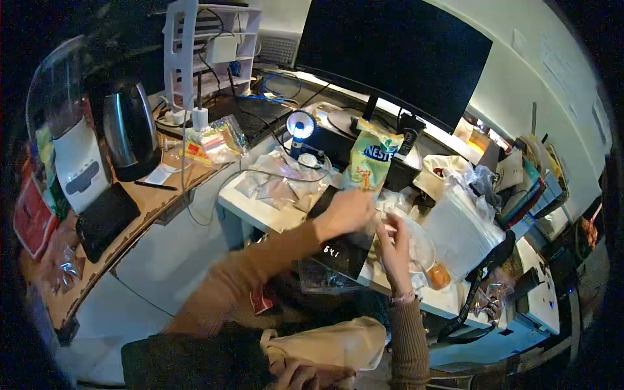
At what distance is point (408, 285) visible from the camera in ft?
0.895

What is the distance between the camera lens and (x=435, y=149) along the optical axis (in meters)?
0.729

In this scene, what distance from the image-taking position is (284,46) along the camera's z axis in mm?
781

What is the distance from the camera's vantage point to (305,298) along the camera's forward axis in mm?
686

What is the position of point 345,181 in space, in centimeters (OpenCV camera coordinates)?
(8.4, -4.6, 53.5)

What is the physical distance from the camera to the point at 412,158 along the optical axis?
571 millimetres

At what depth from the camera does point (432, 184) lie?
52.4 centimetres

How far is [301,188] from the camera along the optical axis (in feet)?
1.667

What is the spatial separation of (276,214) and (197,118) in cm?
33.8

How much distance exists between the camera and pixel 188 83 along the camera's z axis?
44.9cm

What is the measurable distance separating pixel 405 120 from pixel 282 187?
0.401 m

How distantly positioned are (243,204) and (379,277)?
0.356 metres

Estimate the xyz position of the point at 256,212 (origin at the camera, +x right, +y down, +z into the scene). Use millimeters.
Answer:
(-131, 33, 446)

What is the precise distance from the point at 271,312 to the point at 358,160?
770 mm

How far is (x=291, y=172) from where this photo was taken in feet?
1.733

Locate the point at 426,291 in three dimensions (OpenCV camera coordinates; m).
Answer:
(0.272, 0.226, 0.387)
